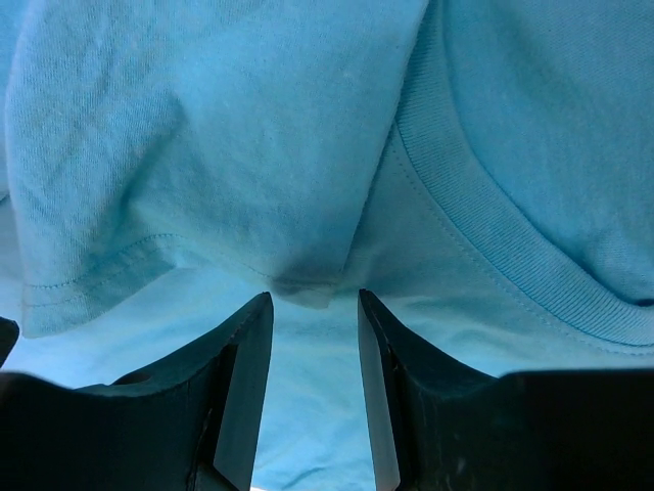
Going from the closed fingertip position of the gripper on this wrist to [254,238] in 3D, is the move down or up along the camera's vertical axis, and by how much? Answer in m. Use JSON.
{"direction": "up", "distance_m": 0.022}

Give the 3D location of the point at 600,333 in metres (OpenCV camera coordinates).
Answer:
(0.074, 0.023, 0.109)

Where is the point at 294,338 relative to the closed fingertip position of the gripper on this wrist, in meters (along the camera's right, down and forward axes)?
(-0.010, 0.021, 0.035)

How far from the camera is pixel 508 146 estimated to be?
10.1 centimetres

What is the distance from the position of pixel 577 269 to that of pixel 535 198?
0.071 feet

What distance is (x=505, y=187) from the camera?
0.107 metres

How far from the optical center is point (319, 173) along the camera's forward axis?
12.0 centimetres

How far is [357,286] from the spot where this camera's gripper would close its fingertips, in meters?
0.016

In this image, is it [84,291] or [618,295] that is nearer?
[618,295]

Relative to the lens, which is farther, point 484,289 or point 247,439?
point 484,289

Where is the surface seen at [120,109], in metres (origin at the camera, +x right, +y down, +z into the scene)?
(-0.059, -0.039, 0.113)

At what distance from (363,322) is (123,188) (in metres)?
0.084

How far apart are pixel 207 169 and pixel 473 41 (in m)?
0.082

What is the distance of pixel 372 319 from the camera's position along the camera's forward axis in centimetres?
11.2

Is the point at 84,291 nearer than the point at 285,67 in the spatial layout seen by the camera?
No

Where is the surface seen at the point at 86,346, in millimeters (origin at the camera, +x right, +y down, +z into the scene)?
(-152, 61, 250)

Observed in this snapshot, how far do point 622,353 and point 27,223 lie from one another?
0.177m

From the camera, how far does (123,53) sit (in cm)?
10.6

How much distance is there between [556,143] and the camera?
95 mm

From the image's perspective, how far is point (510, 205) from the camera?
109 mm

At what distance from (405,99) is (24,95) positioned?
0.325 ft

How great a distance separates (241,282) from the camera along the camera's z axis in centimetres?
17.0

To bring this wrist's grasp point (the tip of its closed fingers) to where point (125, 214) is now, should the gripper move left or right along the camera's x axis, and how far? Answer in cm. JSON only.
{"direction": "left", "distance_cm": 6.0}

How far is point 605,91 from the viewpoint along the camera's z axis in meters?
0.083

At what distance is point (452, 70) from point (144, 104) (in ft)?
0.275
